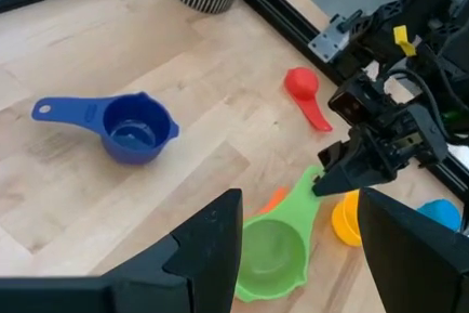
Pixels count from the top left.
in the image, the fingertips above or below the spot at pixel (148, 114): Below
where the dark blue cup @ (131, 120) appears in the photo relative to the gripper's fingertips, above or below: Above
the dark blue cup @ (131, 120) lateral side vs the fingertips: Left
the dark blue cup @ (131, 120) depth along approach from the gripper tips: 31cm
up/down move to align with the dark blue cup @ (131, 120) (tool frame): 6cm down
